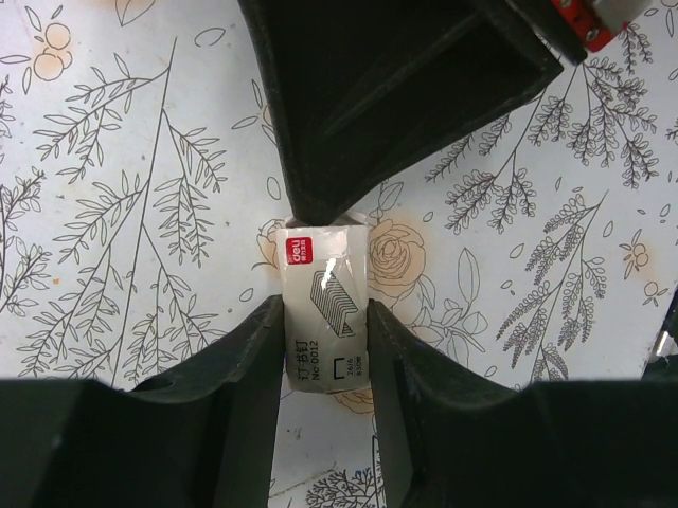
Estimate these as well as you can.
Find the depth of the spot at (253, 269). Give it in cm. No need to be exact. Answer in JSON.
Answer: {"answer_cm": 15}
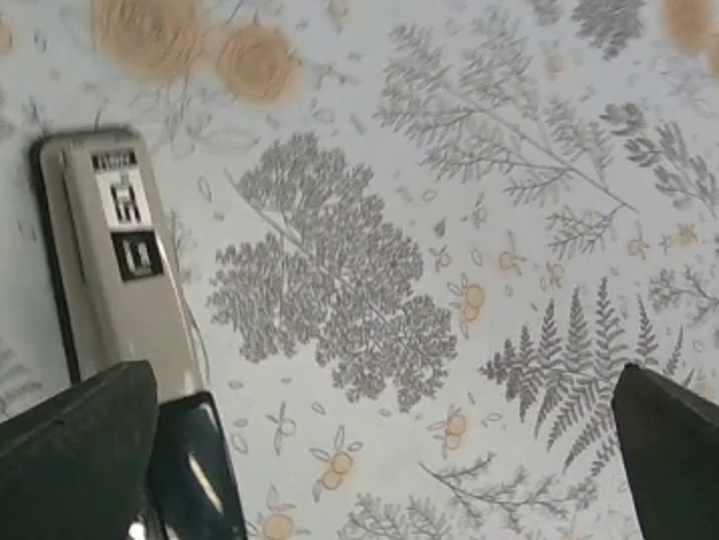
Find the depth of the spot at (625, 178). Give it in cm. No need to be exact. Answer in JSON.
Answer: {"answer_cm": 40}
